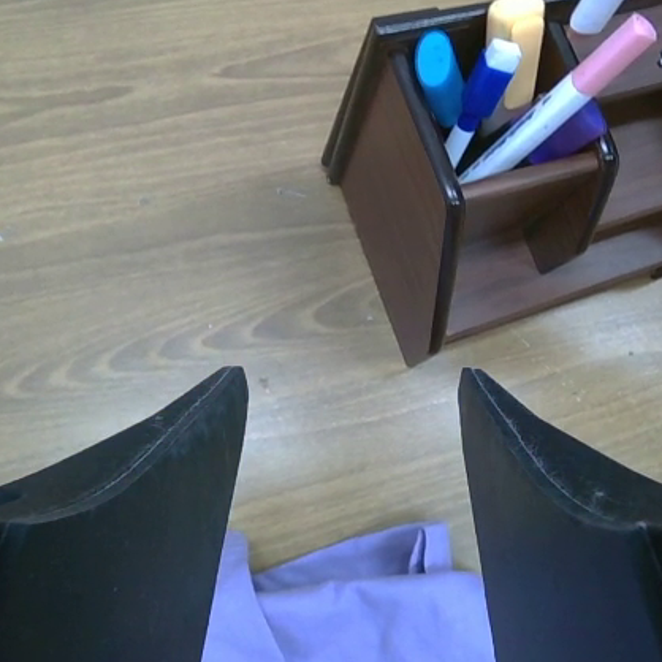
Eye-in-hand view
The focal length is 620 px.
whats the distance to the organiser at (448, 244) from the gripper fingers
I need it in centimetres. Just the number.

12.3

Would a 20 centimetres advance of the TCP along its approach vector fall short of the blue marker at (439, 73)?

nope

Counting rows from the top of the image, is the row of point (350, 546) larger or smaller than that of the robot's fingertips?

larger

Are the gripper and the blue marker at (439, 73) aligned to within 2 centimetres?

nope

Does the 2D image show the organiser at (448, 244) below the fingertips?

nope

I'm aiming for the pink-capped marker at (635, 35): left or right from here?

right

